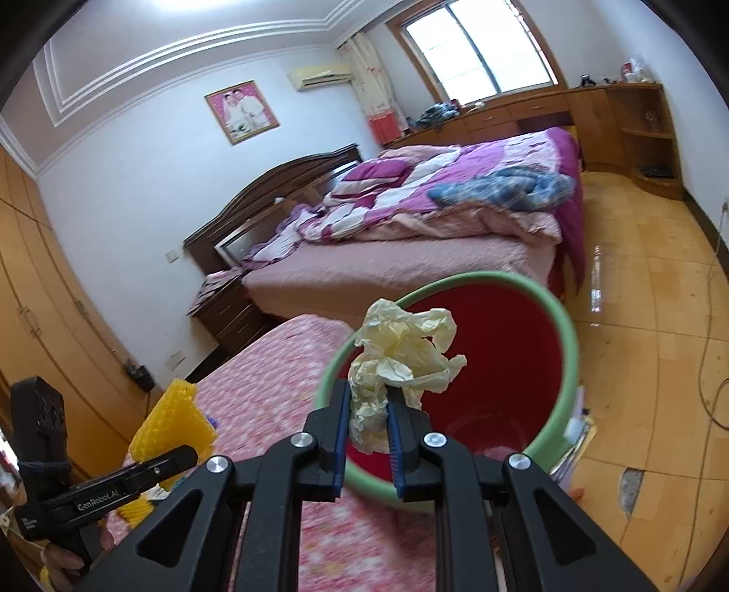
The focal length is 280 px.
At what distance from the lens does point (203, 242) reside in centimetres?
193.7

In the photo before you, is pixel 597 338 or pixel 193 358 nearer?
pixel 597 338

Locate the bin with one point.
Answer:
(558, 364)

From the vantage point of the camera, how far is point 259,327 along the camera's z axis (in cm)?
197.8

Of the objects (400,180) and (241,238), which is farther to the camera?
(241,238)

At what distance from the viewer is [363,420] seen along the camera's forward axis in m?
0.103

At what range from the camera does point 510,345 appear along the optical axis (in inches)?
11.44

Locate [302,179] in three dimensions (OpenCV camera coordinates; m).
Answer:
(-0.612, -1.329, 2.427)

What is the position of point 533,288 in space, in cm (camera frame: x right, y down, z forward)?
(15.4, -2.6, 22.4)

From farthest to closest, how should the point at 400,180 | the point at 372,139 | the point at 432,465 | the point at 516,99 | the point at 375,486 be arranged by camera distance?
the point at 372,139
the point at 516,99
the point at 400,180
the point at 375,486
the point at 432,465

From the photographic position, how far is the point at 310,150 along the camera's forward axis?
2.487 m

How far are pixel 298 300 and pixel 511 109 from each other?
259.7 cm

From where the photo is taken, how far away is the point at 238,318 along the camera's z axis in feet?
6.163

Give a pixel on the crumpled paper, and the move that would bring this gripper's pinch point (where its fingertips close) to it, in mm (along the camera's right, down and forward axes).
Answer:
[400, 354], offset (14, -20, -8)

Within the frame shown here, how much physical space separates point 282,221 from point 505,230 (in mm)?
2067

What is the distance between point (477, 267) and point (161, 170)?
8.039 feet

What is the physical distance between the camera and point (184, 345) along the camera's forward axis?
6.305 feet

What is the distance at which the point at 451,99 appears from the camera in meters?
2.497

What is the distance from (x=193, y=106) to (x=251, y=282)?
73.50 inches
